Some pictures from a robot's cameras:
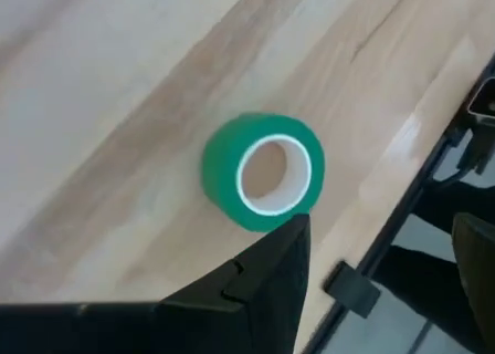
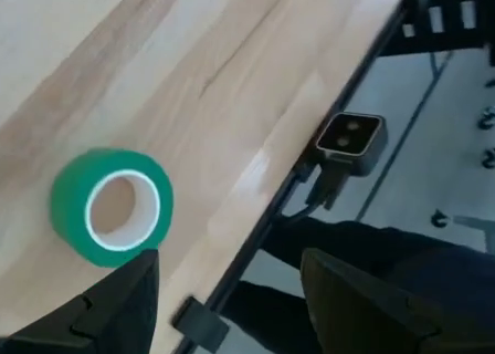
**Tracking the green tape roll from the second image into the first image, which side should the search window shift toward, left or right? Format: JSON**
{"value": "right"}

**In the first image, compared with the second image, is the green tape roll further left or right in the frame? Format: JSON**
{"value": "right"}

